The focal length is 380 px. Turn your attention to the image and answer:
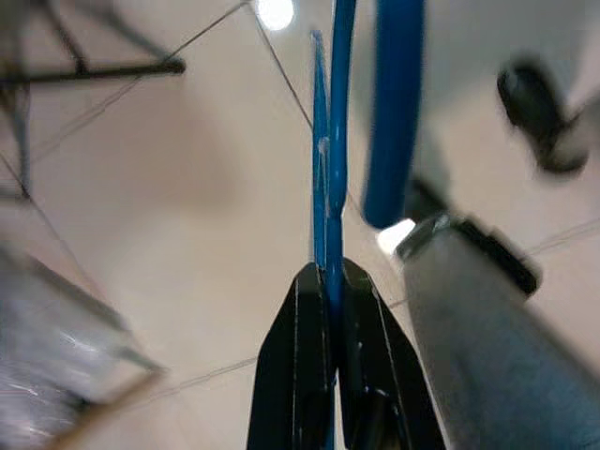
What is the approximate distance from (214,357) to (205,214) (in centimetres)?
33.7

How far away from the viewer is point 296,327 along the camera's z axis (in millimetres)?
76

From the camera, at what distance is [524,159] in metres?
0.629

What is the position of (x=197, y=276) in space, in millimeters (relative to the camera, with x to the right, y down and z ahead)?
(-231, 113, 847)

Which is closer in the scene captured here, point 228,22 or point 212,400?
point 228,22

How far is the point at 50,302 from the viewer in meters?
0.933

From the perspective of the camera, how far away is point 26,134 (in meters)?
0.855

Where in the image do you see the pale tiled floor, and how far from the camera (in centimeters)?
[187,234], 83.8 centimeters

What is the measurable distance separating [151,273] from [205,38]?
1.691 feet

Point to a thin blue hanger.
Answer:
[330, 168]

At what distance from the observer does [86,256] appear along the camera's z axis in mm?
895

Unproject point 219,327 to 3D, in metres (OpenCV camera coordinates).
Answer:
(-0.185, 0.232, 0.864)

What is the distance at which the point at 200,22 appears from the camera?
26.24 inches

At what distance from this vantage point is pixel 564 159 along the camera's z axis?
0.547 meters

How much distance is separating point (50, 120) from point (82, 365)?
0.593 metres

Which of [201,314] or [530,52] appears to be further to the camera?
[201,314]

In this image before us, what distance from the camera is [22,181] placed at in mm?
879

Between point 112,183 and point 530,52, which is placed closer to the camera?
point 530,52

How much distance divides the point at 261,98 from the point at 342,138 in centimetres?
64.8
